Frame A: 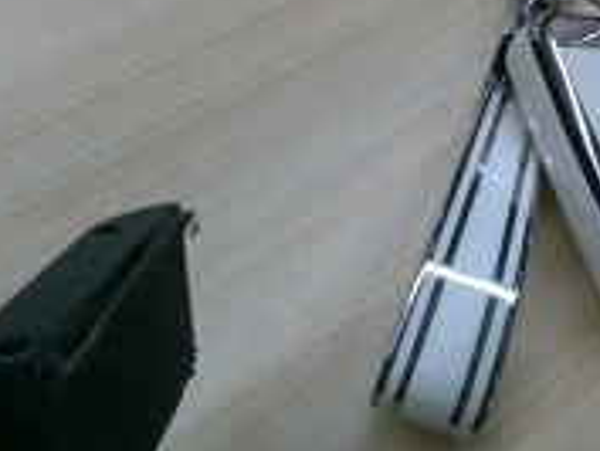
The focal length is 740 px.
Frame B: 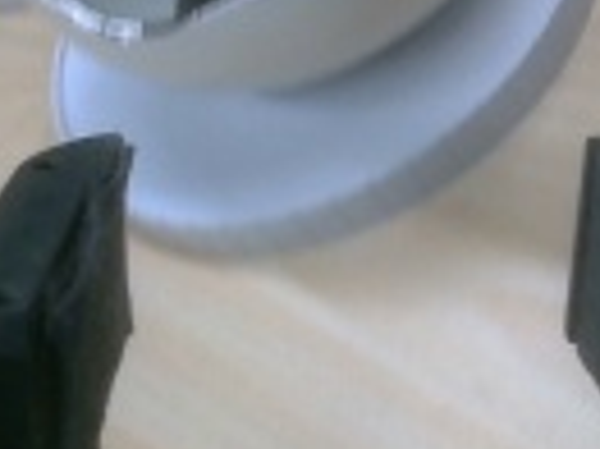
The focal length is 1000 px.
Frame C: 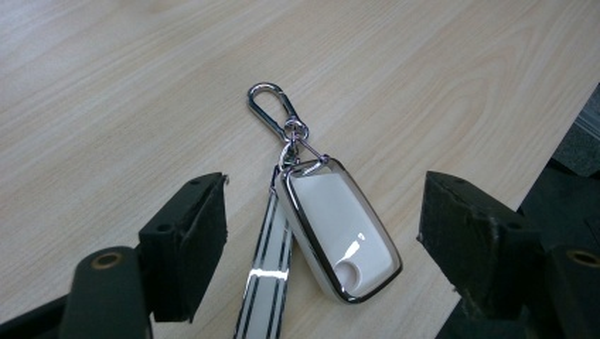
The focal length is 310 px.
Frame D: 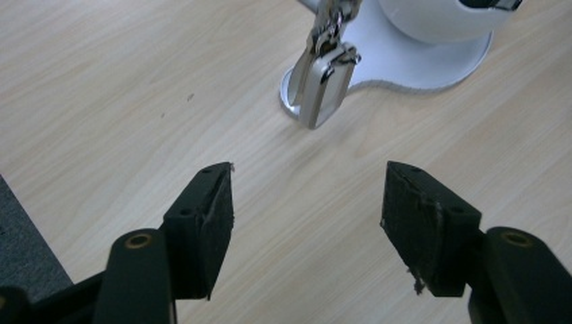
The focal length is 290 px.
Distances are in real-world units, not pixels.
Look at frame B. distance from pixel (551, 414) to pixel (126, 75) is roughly 16.3 cm
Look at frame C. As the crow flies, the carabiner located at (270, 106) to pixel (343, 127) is 4.4 cm.
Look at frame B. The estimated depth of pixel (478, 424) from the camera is 21.4 cm.
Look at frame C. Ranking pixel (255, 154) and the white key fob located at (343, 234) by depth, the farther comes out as pixel (255, 154).
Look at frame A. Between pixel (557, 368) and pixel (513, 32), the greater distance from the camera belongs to pixel (513, 32).
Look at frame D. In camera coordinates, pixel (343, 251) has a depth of 28.1 cm.
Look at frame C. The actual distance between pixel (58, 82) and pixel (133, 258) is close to 15.3 cm.
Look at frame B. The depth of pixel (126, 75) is 30.0 cm.
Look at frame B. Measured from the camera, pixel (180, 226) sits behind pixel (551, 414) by 5.6 cm.
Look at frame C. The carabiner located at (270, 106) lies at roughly 17.9 cm from the camera.
